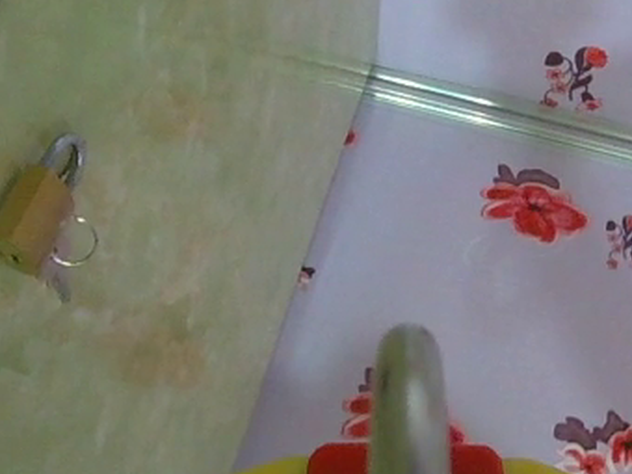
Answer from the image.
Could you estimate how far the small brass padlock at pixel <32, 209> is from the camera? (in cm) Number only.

21.4

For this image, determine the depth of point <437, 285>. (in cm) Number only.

75.8

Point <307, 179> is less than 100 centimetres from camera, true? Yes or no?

Yes.

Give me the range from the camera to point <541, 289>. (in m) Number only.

0.751

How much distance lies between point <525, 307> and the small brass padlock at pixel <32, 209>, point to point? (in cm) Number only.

61.3

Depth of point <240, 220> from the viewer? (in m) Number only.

0.457

